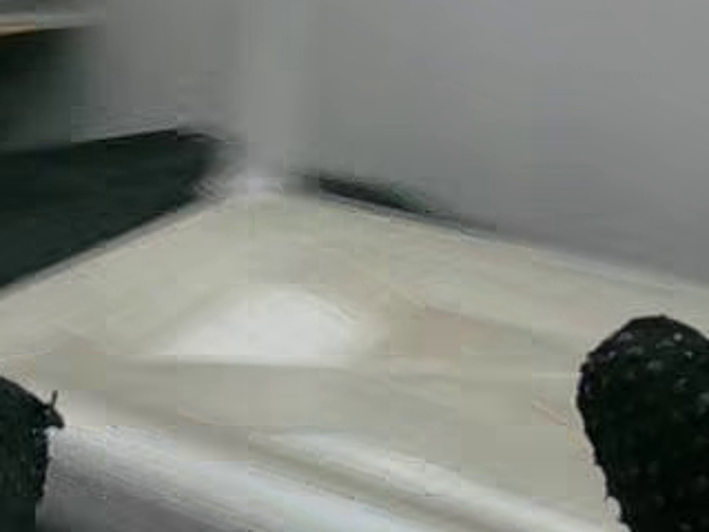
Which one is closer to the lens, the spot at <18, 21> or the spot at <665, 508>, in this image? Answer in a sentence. Comparing the spot at <18, 21> and the spot at <665, 508>, the smaller distance from the camera belongs to the spot at <665, 508>.
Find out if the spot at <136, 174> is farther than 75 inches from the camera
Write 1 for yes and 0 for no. 0
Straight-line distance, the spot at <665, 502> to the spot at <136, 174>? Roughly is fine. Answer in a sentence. The spot at <136, 174> lies at a distance from the spot at <665, 502> of about 29 inches.
